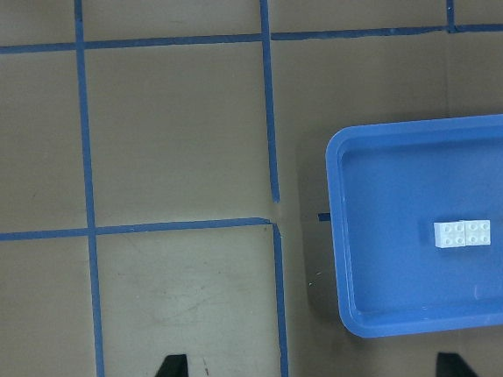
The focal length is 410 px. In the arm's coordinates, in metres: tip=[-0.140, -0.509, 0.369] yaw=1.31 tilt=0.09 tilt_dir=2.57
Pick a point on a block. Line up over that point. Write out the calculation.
Block: at (449, 232)
Spot straight below the gripper: (284, 251)
Offset right in the image: about 0.209 m
Offset up in the image: about 0.023 m
Image right, in the arm's axes = (cos(yaw), sin(yaw)) = (cos(1.31), sin(1.31)) = (0.258, 0.966)
Image up, in the arm's axes = (-sin(yaw), cos(yaw)) = (-0.966, 0.258)
Move = offset right * image right + offset up * image up = 0.209 * (0.258, 0.966) + 0.023 * (-0.966, 0.258) = (0.032, 0.208) m
Goal = tip + move = (-0.140, -0.509) + (0.032, 0.208) = (-0.108, -0.301) m
Distance to move = sqrt(0.032^2 + 0.208^2) = 0.210 m
Lined up to begin with (within 0.02 m)? 0.210 >= 0.02, so no
